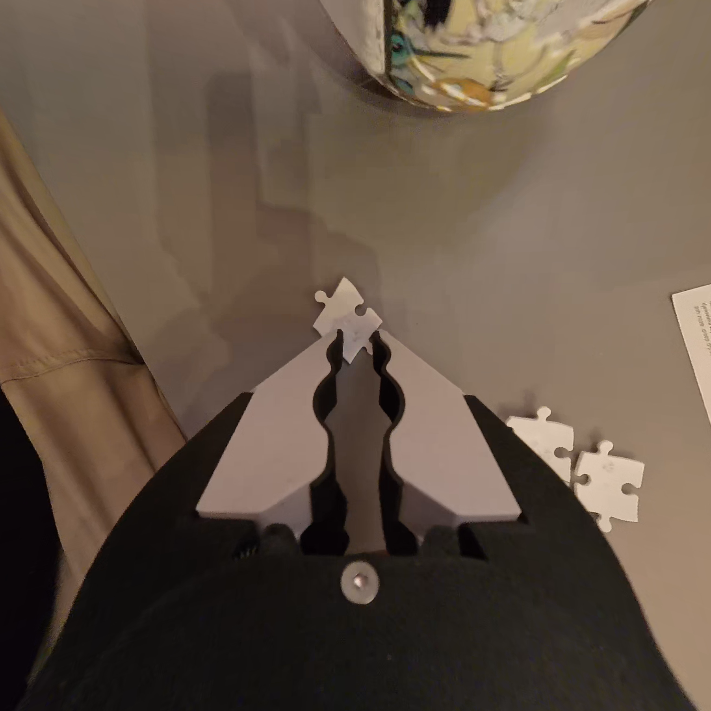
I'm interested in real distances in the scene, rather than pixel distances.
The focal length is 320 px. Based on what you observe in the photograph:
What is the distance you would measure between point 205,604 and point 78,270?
9.47 inches

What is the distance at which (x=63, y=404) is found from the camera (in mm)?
177

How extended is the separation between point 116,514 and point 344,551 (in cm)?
12.6

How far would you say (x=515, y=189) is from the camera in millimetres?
153

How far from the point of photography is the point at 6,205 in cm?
19.3

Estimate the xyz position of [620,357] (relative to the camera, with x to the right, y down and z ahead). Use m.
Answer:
(0.123, 0.001, 0.145)

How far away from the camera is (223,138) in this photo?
0.165 meters

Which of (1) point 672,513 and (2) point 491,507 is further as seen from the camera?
(1) point 672,513

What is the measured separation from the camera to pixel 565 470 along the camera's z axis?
0.142 meters

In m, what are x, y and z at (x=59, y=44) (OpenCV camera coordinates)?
(-0.155, -0.163, 0.174)

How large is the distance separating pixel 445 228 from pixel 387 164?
4.3 cm

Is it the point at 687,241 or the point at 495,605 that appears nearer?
the point at 495,605

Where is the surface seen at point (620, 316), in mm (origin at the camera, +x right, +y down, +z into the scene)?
(123, -18, 146)

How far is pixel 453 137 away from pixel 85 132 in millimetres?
189

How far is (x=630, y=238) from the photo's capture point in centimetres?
14.8

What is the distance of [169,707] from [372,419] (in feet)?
0.395

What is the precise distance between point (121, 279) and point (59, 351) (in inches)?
2.65

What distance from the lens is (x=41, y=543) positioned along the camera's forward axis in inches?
6.27

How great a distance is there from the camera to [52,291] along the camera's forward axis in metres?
0.196

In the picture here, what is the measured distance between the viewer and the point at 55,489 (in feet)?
0.540

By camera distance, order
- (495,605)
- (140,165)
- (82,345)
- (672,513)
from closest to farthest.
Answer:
(495,605), (672,513), (140,165), (82,345)

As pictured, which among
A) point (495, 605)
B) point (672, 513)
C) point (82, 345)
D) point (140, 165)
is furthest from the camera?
point (82, 345)

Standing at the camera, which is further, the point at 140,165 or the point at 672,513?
the point at 140,165
